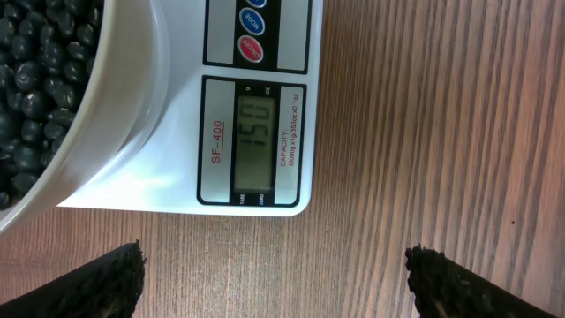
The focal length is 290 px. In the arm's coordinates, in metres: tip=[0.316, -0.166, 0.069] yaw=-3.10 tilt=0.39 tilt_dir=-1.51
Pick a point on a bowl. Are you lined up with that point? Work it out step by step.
Bowl: at (124, 106)
Spot straight below the gripper: (283, 213)
Gap right in the image ≈ -0.051 m
Gap up in the image ≈ 0.051 m
Image right, in the arm's axes = (cos(yaw), sin(yaw)) = (cos(-3.10), sin(-3.10)) = (-0.999, -0.042)
Image up, in the arm's axes = (-sin(yaw), cos(yaw)) = (0.042, -0.999)
Move = gap right · image right + gap up · image up = -0.051 · (-0.999, -0.042) + 0.051 · (0.042, -0.999) = (0.053, -0.049) m
Goal = tip + move = (0.316, -0.166) + (0.053, -0.049) = (0.369, -0.215) m
Length of the move = √(0.053² + (-0.049)²) = 0.072 m
Lined up (within 0.02 m)? 0.072 ≥ 0.02, so no
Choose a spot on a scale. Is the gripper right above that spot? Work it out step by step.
Scale: at (177, 168)
Spot straight below the gripper: (283, 213)
Gap right in the image ≈ -0.056 m
Gap up in the image ≈ 0.025 m
Image right, in the arm's axes = (cos(yaw), sin(yaw)) = (cos(-3.10), sin(-3.10)) = (-0.999, -0.042)
Image up, in the arm's axes = (-sin(yaw), cos(yaw)) = (0.042, -0.999)
Move = gap right · image right + gap up · image up = -0.056 · (-0.999, -0.042) + 0.025 · (0.042, -0.999) = (0.057, -0.023) m
Goal = tip + move = (0.316, -0.166) + (0.057, -0.023) = (0.373, -0.189) m
Length of the move = √(0.057² + (-0.023)²) = 0.061 m
Lined up (within 0.02 m)? 0.061 ≥ 0.02, so no
